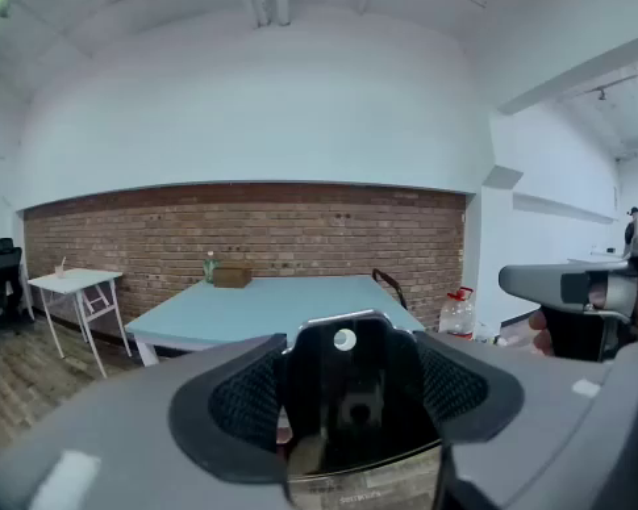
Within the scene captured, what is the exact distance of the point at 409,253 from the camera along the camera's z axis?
143.4 cm

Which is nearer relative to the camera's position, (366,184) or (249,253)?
(366,184)

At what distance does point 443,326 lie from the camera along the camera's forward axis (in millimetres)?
1183

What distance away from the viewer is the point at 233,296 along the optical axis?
1054 millimetres

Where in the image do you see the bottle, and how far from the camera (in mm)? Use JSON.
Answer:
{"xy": [208, 266], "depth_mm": 1223}

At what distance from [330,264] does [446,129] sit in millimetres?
1381

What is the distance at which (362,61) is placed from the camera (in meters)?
1.04

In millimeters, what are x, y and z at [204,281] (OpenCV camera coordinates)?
(-773, 189, 1279)

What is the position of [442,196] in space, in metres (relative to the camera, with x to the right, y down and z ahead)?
(1.003, -0.472, 1.375)

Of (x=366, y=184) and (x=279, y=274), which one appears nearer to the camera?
(x=366, y=184)

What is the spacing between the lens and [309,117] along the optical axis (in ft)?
3.69

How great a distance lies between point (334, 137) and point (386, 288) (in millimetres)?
1146

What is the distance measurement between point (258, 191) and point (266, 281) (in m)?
0.62

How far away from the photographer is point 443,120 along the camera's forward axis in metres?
1.13

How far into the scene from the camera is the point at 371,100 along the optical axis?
110.4 cm

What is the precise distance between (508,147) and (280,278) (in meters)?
2.02

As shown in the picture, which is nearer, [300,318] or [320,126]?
[300,318]

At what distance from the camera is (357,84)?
3.549ft
